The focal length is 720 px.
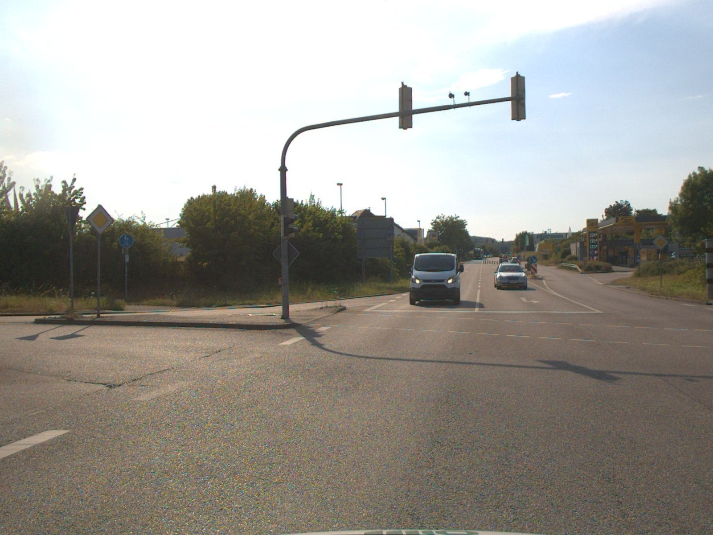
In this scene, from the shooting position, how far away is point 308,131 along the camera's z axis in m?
21.1

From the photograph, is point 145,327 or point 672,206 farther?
point 672,206

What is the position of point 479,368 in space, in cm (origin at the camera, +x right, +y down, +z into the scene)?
(184, 144, 1074)

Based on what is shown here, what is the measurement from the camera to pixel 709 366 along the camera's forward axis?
10794mm

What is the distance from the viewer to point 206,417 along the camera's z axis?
288 inches

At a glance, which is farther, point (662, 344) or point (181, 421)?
point (662, 344)

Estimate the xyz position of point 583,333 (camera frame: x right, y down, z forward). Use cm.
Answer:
(508, 142, 1598)

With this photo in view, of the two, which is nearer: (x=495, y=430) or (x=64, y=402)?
(x=495, y=430)

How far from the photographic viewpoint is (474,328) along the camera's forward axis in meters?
17.2

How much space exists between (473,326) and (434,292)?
30.1 feet

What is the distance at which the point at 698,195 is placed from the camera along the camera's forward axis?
5441 centimetres

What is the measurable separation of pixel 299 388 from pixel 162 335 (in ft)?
27.5

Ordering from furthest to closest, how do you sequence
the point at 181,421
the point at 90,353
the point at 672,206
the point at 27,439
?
the point at 672,206, the point at 90,353, the point at 181,421, the point at 27,439

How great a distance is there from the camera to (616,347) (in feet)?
43.5

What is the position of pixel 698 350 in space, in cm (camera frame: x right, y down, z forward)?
(615, 143, 1275)

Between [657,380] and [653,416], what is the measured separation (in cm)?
263

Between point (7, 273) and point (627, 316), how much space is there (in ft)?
95.3

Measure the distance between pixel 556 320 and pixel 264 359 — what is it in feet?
33.3

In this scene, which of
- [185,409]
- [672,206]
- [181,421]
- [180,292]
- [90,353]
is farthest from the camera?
[672,206]

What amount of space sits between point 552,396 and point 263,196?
33744 mm

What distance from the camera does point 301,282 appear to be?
45669mm

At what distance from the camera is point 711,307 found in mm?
24425

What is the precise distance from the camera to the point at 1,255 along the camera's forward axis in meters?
35.0
